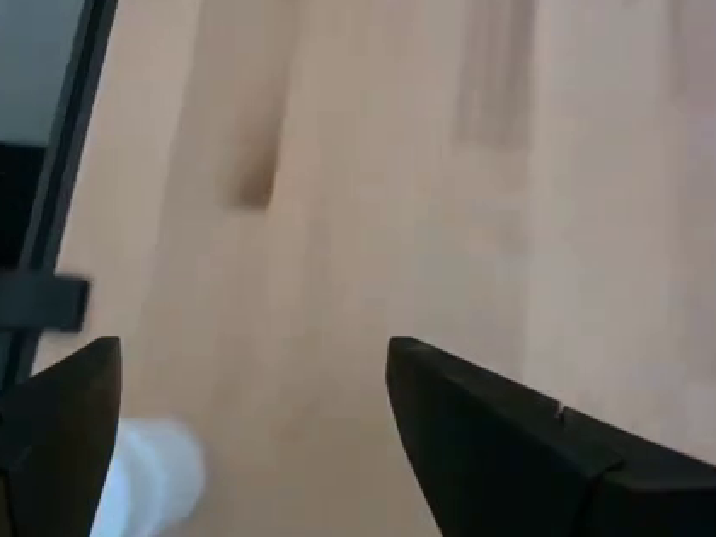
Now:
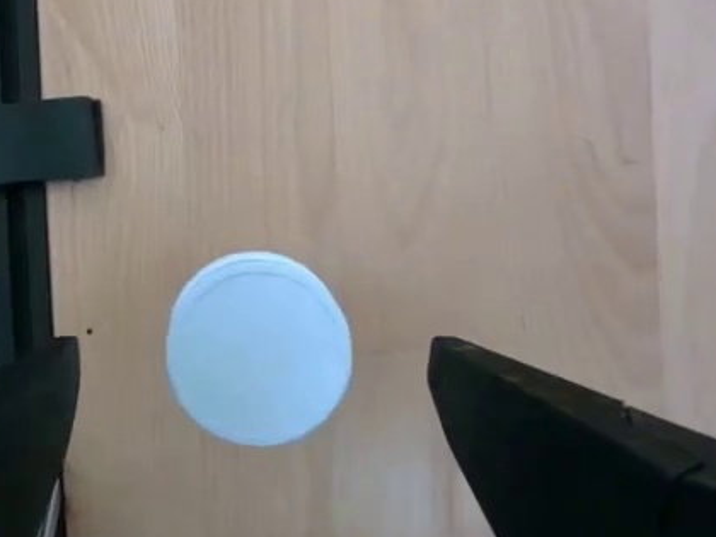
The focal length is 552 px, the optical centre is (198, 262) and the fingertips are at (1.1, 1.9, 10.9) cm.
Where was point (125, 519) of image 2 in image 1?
out of view
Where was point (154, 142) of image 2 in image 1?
[123, 310]
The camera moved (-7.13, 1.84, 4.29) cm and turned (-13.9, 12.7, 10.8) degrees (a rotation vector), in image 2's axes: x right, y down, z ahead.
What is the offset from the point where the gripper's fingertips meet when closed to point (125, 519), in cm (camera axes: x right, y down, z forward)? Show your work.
In image 1: out of view, so can't triangulate
Depth by eye: about 19.7 cm
Right of the camera = (x - centre x) * depth / focal length = (125 - 198) * 19.7 / 552 = -2.6 cm
Down from the camera = (y - centre y) * depth / focal length = (519 - 262) * 19.7 / 552 = 9.2 cm
From the fingertips = (right, down, depth) - fingertips = (-2.6, 9.2, 19.7) - (1.1, 1.9, 10.9) = (-3.7, 7.3, 8.8) cm
Between the fingers? no
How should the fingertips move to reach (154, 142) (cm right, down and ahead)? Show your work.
In image 1: (123, 310)
Lens distortion: small
With the camera's turn undone = (123, 310) rotated by (13.9, -12.7, -10.8) degrees = (-10, 201)
Shift in x = -10 - 154 = -164 px
Pixels from centre = -10 - 198 = -208 px
Depth = (focal length * move right - pixels from centre * move ahead) / shift = (552 * (-7.13) - (-208) * 4.29) / (-164) = (-3935.76 - (-892.32)) / (-164) = -3043.44 / (-164) = 18.6 cm
Right of the camera = (x - centre x) * depth / focal length = (154 - 198) * 18.6 / 552 = -1.5 cm
Down from the camera = (y - centre y) * depth / focal length = (142 - 262) * 18.6 / 552 = -4.0 cm
From the fingertips = (right, down, depth) - fingertips = (-1.5, -4.0, 18.6) - (1.1, 1.9, 10.9) = (-2.6, -5.9, 7.7) cm
Between the fingers? no
